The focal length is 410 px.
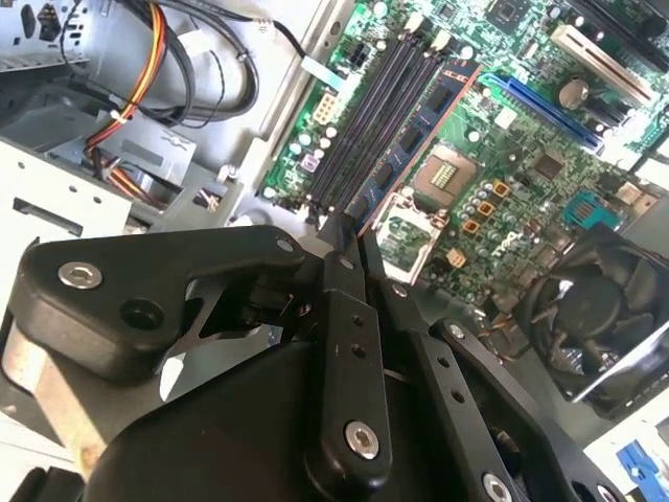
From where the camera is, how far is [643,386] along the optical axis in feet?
0.758

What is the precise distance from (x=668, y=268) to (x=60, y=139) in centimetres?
36.2

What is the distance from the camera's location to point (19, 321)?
0.065 meters

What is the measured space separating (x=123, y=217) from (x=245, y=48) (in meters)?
0.163

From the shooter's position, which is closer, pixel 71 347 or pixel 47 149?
pixel 71 347

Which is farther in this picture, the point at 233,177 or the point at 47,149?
the point at 233,177

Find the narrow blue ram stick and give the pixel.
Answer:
[418, 137]

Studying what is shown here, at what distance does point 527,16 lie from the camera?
0.270 meters

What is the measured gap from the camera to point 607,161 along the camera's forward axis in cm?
31.9

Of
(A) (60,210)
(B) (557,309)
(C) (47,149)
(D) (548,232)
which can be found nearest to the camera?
(A) (60,210)

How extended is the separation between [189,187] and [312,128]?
0.097 meters

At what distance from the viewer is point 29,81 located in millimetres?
228

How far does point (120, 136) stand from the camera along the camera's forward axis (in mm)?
260

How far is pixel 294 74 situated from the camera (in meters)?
0.298

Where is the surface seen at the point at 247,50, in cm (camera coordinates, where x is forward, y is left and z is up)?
(28.4, 6.0, 13.8)

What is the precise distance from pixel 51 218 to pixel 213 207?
118 mm

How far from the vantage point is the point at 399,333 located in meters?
0.101

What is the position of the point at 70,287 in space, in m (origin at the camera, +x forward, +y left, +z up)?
(0.066, 0.042, -0.006)
